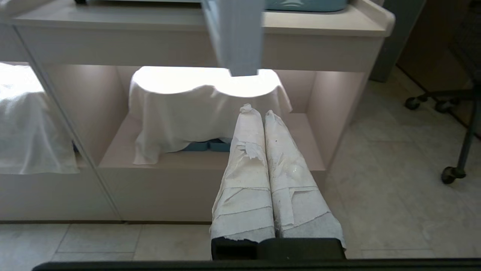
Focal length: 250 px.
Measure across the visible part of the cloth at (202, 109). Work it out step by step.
Actual size ~ 57.7 cm
Edges: (133, 116), (290, 102)
Size in the image = sqrt((290 - 133)**2 + (116 - 102)**2) = 158 px
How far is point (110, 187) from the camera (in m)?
0.922
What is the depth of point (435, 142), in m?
1.603
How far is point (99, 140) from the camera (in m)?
0.858
